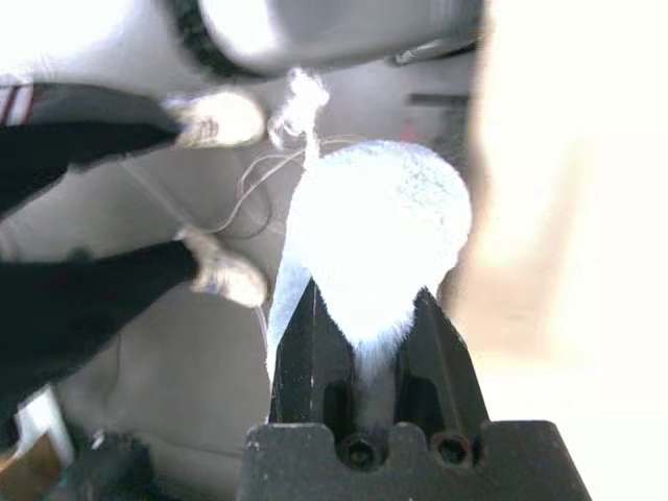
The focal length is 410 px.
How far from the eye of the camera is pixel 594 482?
0.166 meters

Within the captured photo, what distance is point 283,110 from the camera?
3.503ft

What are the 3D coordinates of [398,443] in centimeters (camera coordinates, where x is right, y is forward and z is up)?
(1.2, 6.8, -3.2)

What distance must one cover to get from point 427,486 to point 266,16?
0.832ft

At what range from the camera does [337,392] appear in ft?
0.288

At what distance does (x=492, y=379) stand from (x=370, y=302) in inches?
3.38

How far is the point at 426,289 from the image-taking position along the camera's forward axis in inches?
4.27

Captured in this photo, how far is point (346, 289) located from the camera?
107mm

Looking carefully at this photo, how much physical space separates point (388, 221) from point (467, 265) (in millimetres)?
50

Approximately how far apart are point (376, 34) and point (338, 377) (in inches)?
10.38

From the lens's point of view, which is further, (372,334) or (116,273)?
(116,273)

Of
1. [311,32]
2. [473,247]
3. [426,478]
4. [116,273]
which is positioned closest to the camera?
[426,478]

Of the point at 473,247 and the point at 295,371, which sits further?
the point at 473,247

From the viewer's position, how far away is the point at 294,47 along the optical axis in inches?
10.03

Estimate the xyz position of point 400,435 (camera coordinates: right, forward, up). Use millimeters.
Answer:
(12, 69, -31)

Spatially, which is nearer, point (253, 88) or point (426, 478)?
point (426, 478)

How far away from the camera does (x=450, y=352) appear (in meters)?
0.093

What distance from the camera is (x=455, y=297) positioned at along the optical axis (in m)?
0.151

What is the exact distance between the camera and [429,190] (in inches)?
4.50

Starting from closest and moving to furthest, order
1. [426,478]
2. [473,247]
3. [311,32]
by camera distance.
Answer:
[426,478] < [473,247] < [311,32]

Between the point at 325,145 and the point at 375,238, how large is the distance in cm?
93.9

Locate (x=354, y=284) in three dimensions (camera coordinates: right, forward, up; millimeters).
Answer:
(7, 107, -9)

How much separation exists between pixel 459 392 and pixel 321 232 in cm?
5.3
